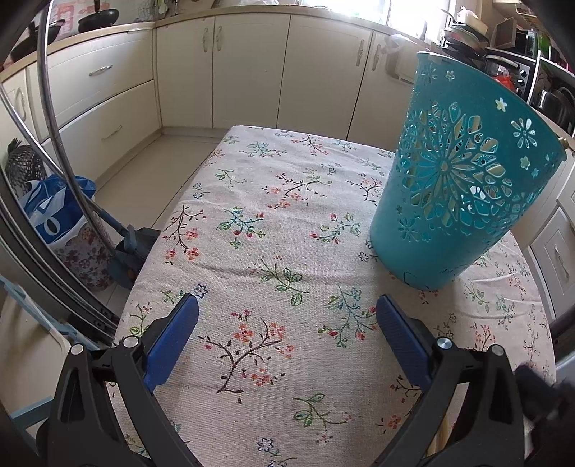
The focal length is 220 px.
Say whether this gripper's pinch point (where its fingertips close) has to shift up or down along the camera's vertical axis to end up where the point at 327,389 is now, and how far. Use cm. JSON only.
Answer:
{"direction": "down", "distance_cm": 5.6}

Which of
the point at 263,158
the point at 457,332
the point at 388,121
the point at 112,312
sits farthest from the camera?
the point at 388,121

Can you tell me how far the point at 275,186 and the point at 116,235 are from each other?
2.395 ft

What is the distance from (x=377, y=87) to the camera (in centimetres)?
81.2

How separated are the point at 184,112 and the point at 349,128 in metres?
0.927

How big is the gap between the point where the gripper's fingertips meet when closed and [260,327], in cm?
2.8

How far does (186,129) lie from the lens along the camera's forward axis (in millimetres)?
1138

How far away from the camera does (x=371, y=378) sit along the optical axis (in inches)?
4.30

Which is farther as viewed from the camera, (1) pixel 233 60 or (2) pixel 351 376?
(1) pixel 233 60

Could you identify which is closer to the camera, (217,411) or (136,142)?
(217,411)

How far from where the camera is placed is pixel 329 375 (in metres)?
0.109

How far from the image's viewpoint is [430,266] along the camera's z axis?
13.6cm

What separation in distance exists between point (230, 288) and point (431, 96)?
17.3 centimetres

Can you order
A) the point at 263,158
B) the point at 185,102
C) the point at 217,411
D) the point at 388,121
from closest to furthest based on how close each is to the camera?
the point at 217,411 < the point at 263,158 < the point at 388,121 < the point at 185,102

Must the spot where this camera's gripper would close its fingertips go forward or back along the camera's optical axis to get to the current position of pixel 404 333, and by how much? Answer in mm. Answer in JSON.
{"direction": "back", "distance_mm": 51}

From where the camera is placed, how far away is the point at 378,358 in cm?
11.9

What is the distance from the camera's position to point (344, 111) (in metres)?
0.947

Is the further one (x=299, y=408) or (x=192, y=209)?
(x=192, y=209)

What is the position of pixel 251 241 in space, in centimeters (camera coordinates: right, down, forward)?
(-2.7, 0.6, 17.0)

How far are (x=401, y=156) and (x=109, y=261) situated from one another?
2.338ft

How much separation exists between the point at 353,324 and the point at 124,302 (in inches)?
25.52

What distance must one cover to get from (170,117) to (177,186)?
0.587m

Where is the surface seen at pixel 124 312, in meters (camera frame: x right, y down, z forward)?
(-0.111, 0.054, 0.115)

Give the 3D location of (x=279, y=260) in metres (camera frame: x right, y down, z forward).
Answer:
(-0.005, 0.020, 0.161)

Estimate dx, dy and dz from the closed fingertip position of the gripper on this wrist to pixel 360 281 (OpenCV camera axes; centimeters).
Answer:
(5.6, 0.2, 2.8)

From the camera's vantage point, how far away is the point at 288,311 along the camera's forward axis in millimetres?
136

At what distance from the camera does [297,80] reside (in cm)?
86.7
